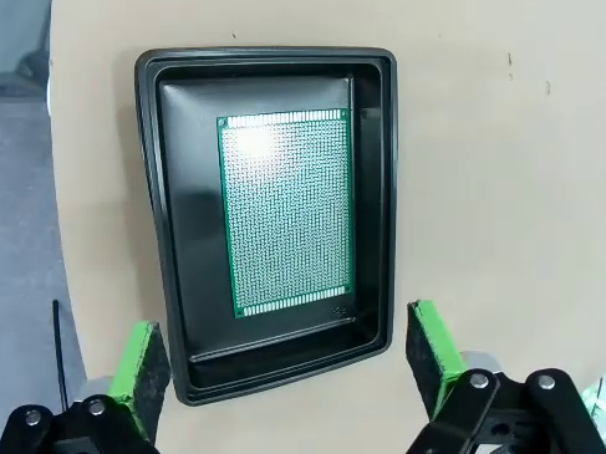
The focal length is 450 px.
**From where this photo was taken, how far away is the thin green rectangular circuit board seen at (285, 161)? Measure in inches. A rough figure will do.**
Estimated at 10 inches.

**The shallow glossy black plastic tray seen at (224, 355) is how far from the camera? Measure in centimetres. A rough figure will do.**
It's about 26 centimetres away.

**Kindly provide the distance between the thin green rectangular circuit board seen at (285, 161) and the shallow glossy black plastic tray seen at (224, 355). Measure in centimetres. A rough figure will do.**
My estimate is 12 centimetres.

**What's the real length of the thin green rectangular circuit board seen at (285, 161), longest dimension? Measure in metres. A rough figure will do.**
Around 0.12 metres, longest side.

